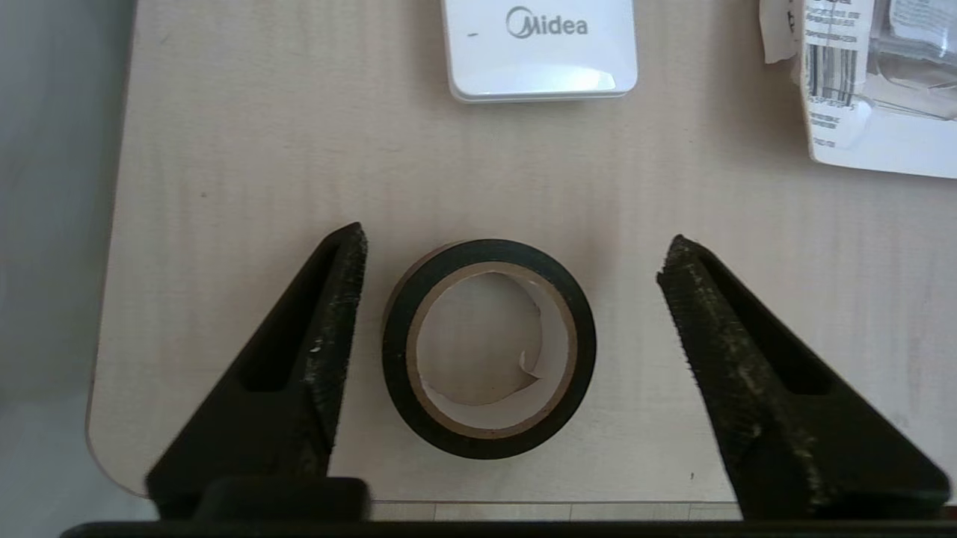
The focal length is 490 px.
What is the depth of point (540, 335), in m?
0.144
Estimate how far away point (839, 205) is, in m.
0.163
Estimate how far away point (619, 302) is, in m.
0.149
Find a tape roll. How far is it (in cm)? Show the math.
Location: (496, 430)
Edges: (488, 239), (488, 458)
Span in pixels = 458 - 239 = 219 px
True span: about 5.6 cm
Distance = focal length * true span / span in pixels = 490 * 5.6 / 219 = 12.5 cm
